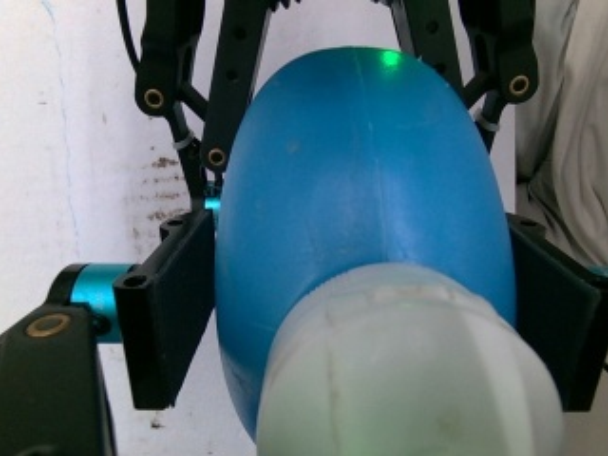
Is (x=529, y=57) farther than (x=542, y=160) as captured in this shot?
No

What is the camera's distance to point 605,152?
367 mm

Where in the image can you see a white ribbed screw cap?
[405, 371]

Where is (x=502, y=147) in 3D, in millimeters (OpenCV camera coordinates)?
(137, -56, 282)

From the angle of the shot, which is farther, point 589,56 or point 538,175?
point 538,175

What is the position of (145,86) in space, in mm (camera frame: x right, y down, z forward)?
(-48, -42, 124)

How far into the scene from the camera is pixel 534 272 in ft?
0.263

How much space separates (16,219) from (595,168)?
1.543 feet

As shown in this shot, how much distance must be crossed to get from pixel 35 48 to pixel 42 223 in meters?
0.111

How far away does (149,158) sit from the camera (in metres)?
0.271

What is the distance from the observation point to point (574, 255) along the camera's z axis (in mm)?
404

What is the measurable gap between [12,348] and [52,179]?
9.67 inches

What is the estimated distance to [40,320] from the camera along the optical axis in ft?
0.227

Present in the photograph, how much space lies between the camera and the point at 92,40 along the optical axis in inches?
10.37

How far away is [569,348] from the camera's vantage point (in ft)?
0.236

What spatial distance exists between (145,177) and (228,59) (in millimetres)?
178

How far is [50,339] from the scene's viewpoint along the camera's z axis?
0.064 metres
